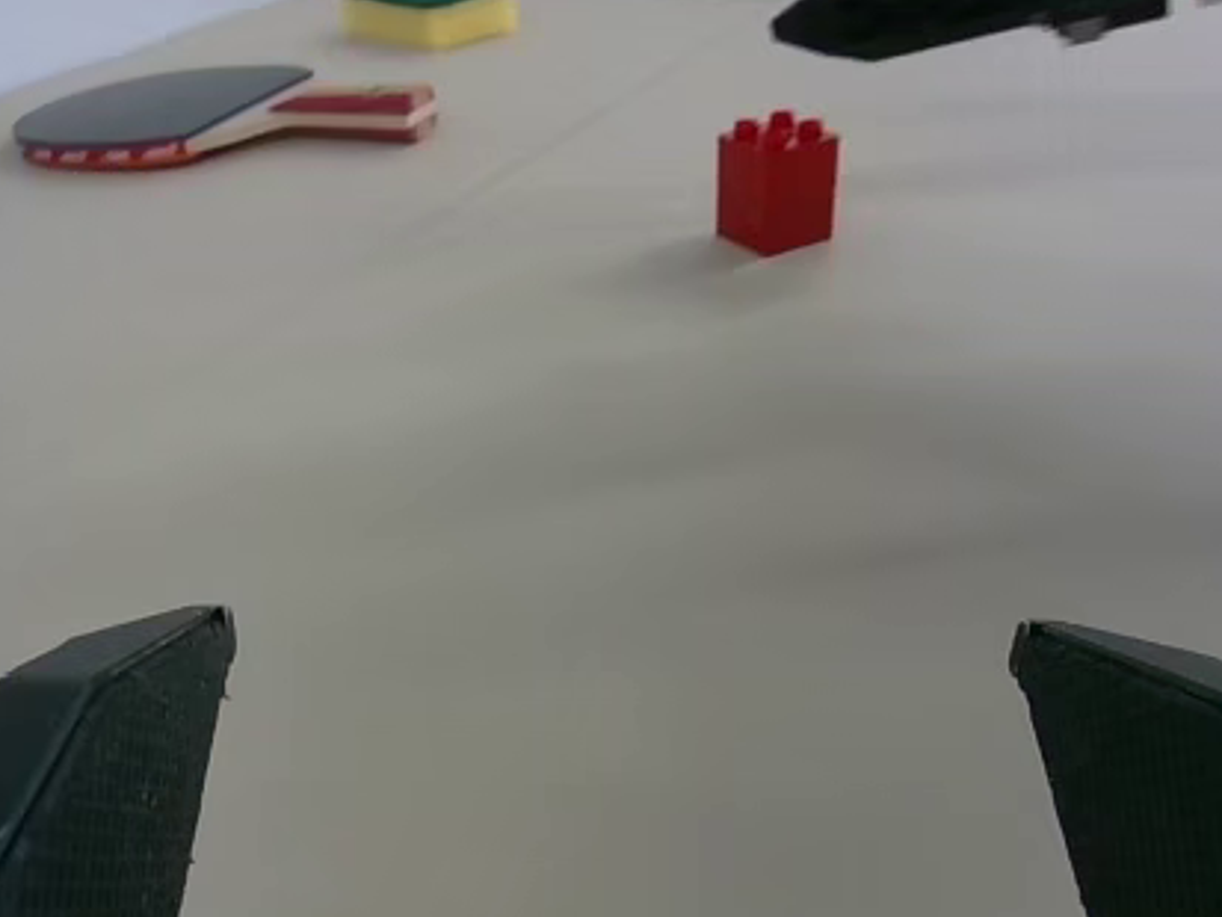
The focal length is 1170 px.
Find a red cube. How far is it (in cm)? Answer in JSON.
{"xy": [779, 184], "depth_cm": 40.5}
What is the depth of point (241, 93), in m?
0.624
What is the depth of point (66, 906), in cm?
6.8
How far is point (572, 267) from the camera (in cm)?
42.2
